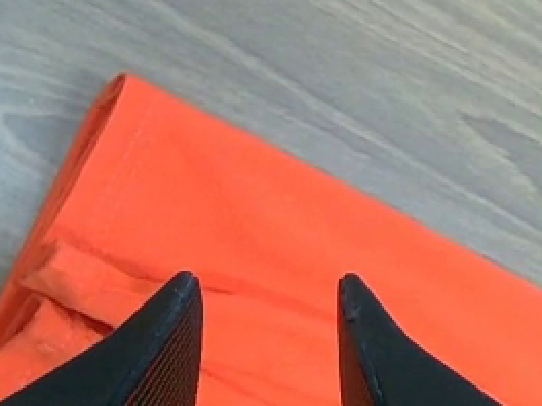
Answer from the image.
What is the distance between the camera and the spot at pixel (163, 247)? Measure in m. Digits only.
0.280
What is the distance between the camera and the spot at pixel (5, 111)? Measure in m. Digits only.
0.260
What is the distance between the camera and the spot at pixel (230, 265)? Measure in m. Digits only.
0.291
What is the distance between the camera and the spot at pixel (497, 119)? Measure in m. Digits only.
0.346
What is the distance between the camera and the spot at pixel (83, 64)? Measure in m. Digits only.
0.271
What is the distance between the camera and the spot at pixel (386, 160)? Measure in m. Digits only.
0.321
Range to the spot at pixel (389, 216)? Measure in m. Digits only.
0.320
